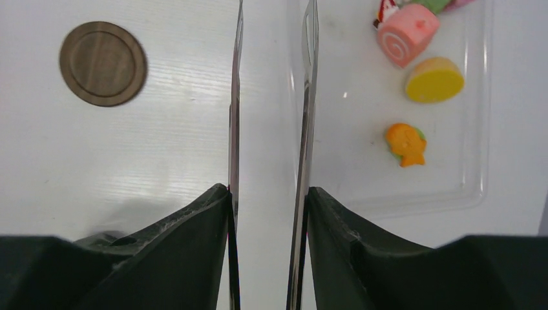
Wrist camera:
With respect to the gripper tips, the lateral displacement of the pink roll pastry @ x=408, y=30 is 138mm to the right.
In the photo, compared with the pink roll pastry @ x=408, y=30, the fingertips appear lower.
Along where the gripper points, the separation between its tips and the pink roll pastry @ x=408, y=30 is 190mm.
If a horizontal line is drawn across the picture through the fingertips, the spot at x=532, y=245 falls below it.
